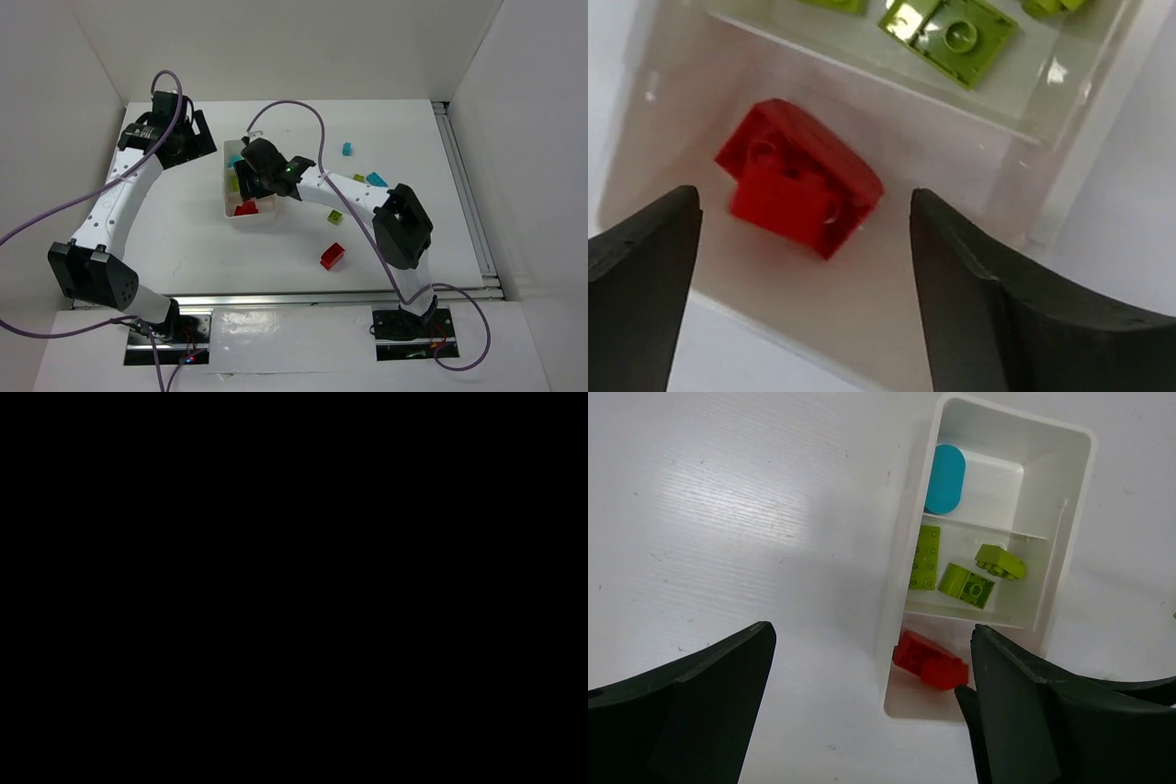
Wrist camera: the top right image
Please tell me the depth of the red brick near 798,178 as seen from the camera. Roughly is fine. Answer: Maybe 9 inches.
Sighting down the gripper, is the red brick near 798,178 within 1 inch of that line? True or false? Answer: False.
